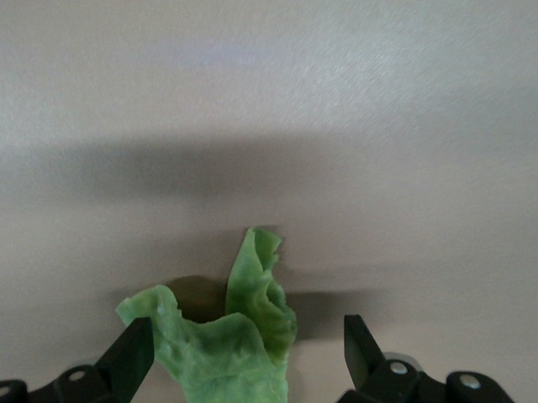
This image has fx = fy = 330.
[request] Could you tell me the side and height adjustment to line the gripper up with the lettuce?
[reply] 0.9 cm left, 1.6 cm down
